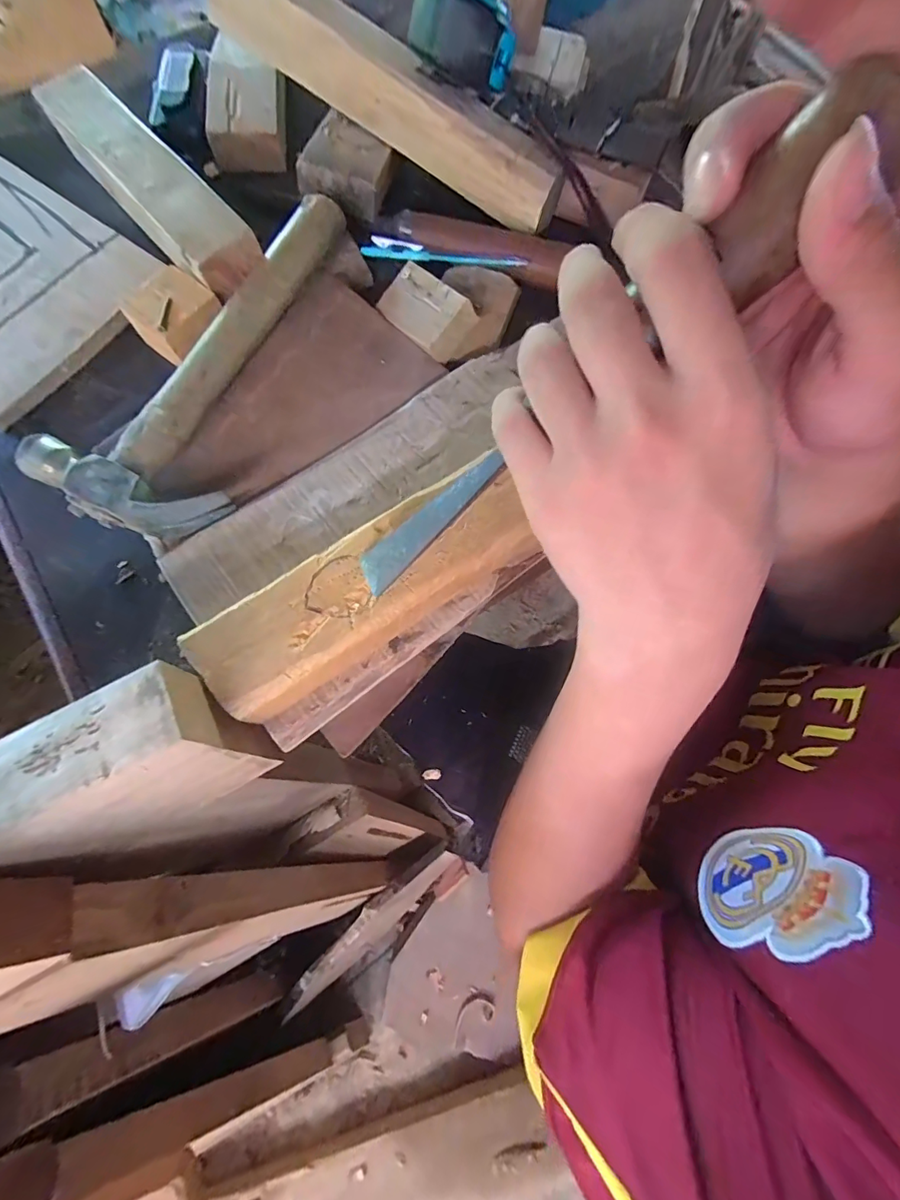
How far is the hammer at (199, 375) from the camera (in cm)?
31.4
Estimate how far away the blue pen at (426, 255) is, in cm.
36.8
